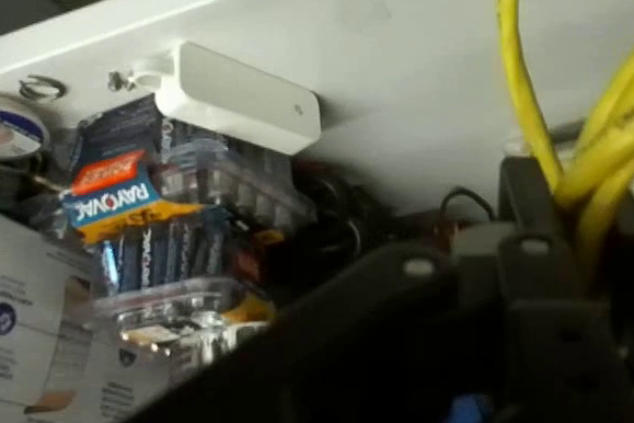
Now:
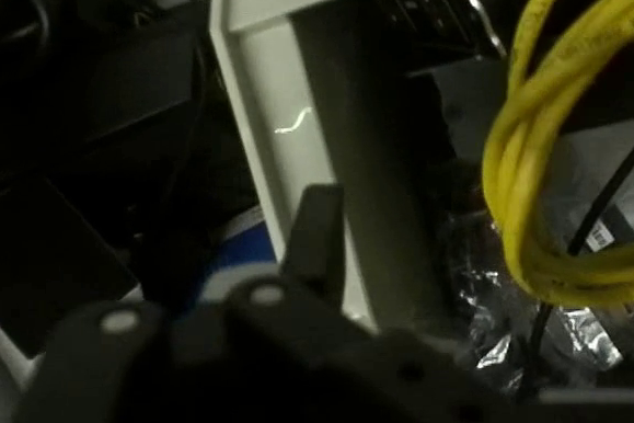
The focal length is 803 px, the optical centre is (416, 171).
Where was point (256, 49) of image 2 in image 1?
hidden
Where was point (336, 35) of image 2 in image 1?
hidden
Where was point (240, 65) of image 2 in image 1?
hidden
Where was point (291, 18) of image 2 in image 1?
hidden
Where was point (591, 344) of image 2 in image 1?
out of view
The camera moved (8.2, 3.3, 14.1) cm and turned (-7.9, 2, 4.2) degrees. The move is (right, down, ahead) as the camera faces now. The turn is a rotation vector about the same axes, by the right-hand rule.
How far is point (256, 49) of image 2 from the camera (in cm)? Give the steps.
Same point in image 1: hidden, so can't triangulate
Depth by eye ≈ 21.4 cm
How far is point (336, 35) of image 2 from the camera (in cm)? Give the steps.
Same point in image 1: hidden, so can't triangulate
Depth by eye ≈ 24.6 cm
